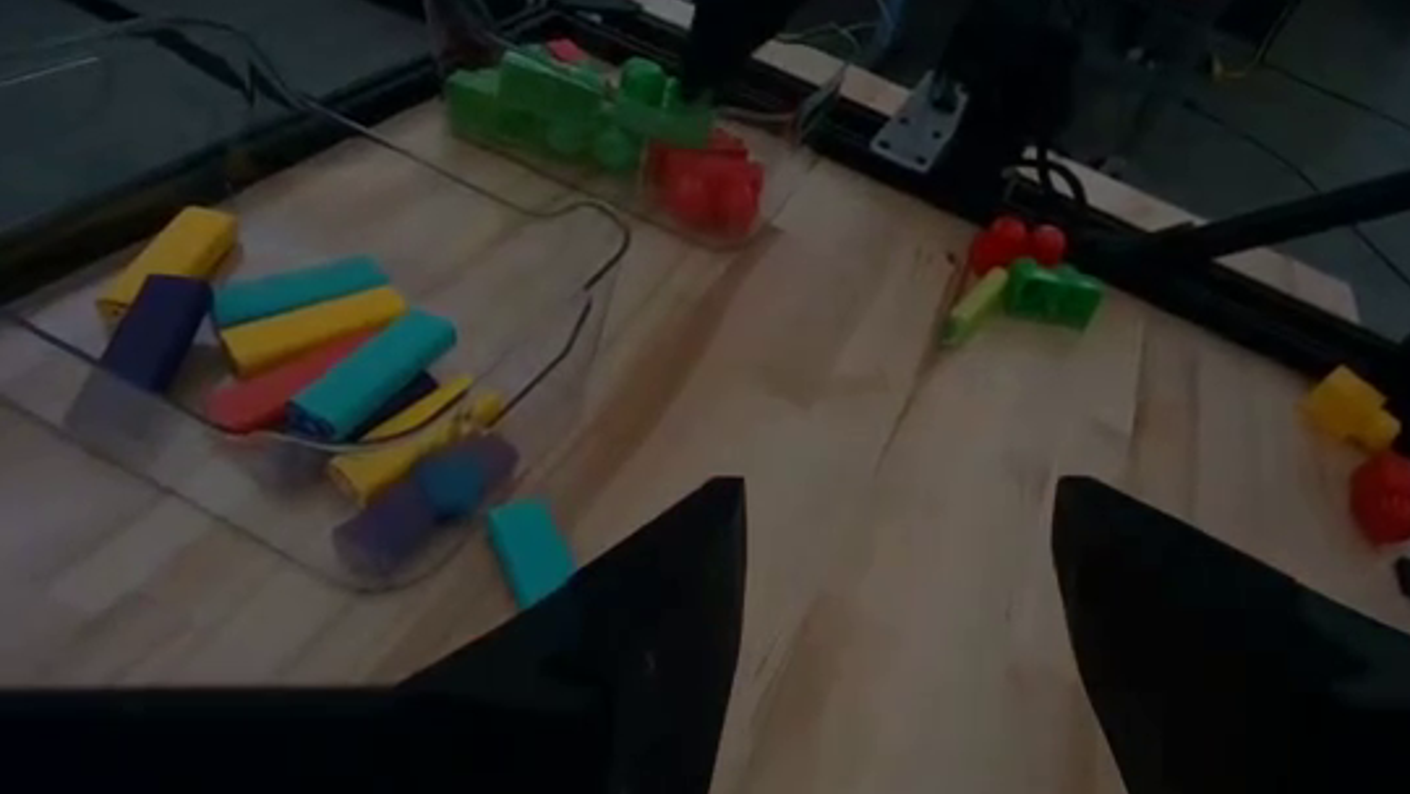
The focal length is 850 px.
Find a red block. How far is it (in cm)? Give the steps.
Pixel: (1387, 481)
Edge pixels: (1391, 453), (1391, 541)
Size in the image = 541 − 453 = 88 px
True size ≈ 5.7 cm
Depth = focal length × true size ÷ size in the image = 850 × 5.7 ÷ 88 = 55.1 cm
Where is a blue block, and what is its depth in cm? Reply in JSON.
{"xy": [257, 299], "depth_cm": 39.5}
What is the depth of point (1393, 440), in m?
0.601
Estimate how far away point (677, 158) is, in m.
0.555
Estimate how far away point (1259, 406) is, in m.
0.600
